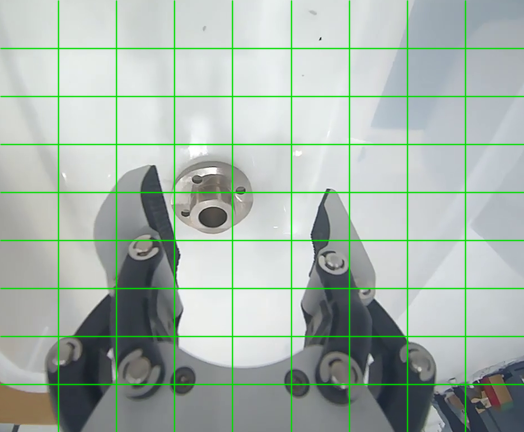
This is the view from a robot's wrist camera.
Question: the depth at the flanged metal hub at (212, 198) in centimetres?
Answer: The depth is 16.1 centimetres.

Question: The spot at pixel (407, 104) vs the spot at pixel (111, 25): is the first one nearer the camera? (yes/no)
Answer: no

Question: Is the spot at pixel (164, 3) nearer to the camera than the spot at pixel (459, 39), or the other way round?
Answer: The spot at pixel (164, 3).

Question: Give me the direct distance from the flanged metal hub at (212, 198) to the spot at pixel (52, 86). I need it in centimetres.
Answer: Looks like 10.5 centimetres.

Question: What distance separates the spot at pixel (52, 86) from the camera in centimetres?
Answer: About 12.3 centimetres from the camera.

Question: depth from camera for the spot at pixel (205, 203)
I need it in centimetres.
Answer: 16.1 centimetres or so.

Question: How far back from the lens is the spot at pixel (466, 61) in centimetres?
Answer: Looks like 15.4 centimetres.

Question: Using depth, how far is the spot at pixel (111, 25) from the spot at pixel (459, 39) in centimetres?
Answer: My estimate is 18.6 centimetres.

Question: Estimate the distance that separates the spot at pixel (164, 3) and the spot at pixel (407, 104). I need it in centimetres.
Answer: About 15.0 centimetres, straight-line.

